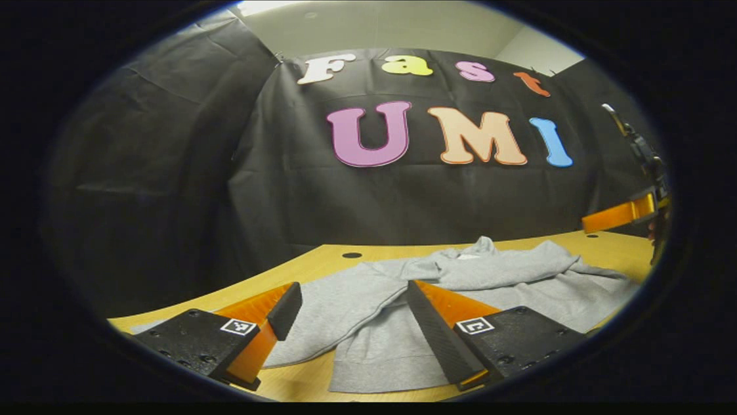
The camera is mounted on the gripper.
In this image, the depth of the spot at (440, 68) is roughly 63.9 cm.
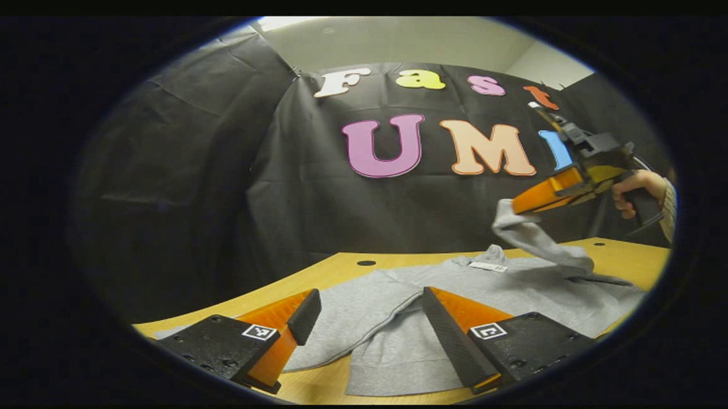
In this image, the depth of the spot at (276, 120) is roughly 71.6 cm.
